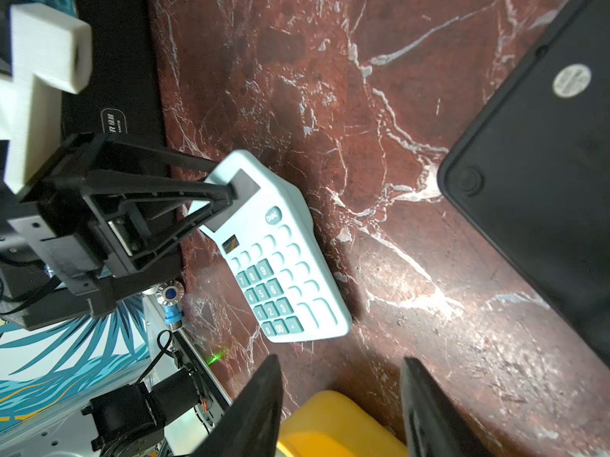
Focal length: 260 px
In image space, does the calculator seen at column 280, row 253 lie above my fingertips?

Yes.

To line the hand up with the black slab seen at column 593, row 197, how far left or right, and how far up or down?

Shift it 3.2 inches right and 2.3 inches up.

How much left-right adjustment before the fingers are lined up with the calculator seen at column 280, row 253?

That's 1.8 inches left.

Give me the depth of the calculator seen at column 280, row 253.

The depth is 7.5 inches.

